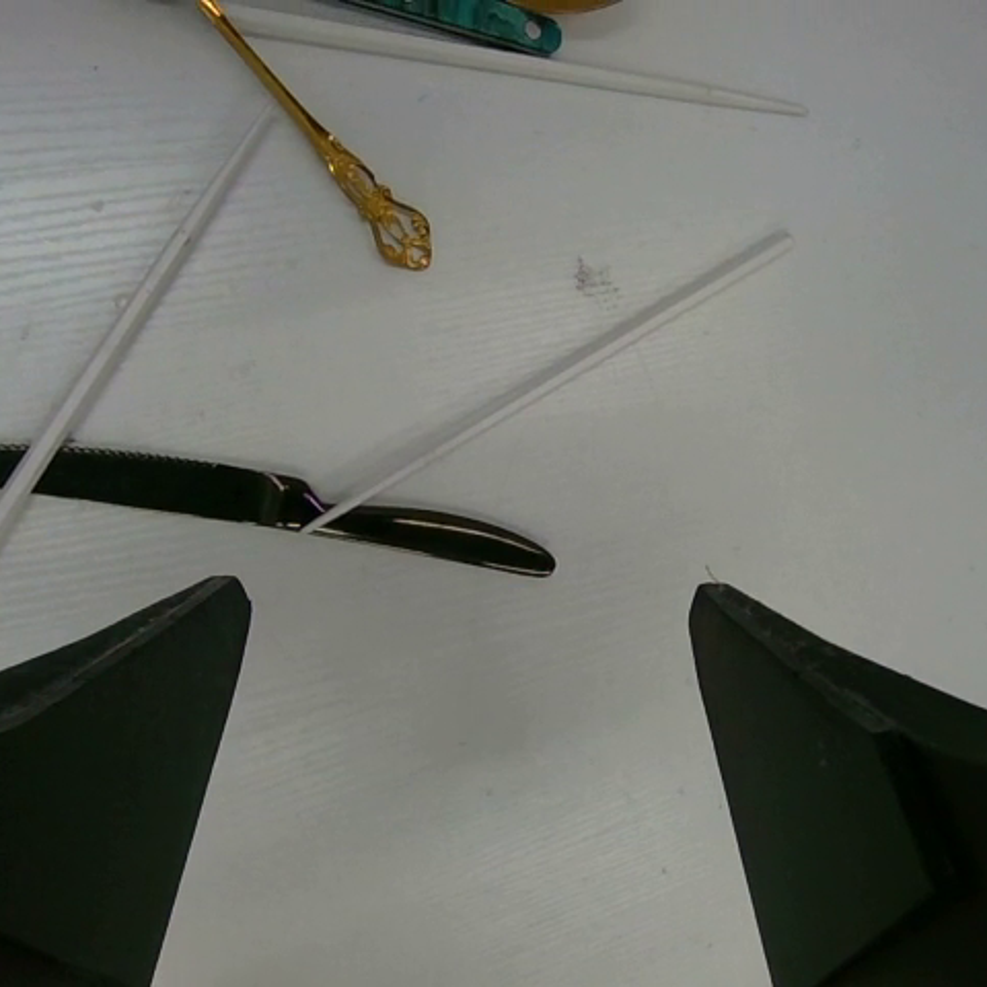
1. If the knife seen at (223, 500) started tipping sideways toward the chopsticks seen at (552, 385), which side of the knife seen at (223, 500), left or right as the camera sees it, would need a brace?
right
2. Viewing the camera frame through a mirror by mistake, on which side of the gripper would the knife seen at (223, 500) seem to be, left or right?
right
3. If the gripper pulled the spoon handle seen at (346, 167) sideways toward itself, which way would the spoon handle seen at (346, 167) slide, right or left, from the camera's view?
right
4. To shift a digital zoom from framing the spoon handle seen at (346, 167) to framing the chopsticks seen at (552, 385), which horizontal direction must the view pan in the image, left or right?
right
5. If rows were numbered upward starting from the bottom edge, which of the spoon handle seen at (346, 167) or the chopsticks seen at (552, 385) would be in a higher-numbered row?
the spoon handle
